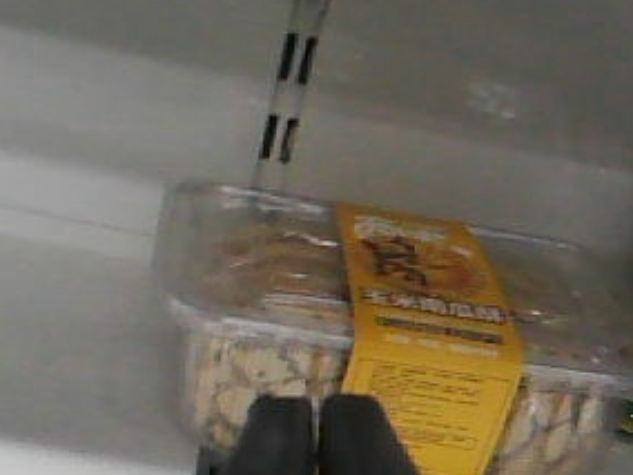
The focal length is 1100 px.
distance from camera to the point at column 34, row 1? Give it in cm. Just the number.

61.7

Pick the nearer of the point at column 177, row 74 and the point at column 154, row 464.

point at column 154, row 464

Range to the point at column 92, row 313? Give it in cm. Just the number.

60.7

